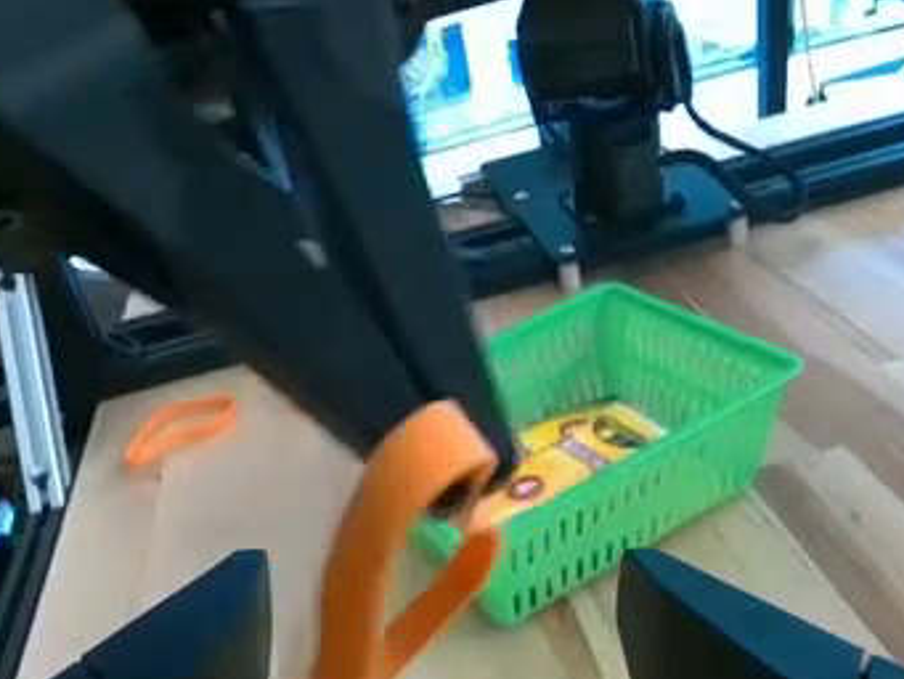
distance from fingertips to the green basket seen at <613, 348>?
Options: 31.5 cm | 17.4 cm
31.5 cm
